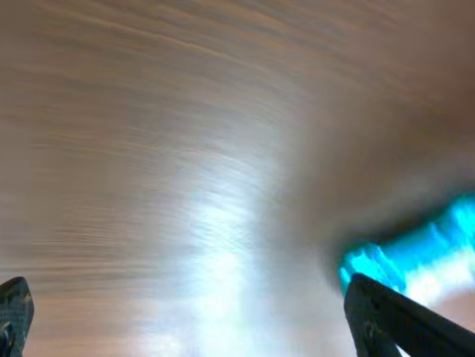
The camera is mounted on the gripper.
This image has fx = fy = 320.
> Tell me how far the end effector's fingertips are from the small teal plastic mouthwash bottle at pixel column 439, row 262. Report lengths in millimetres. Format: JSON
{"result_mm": 261}
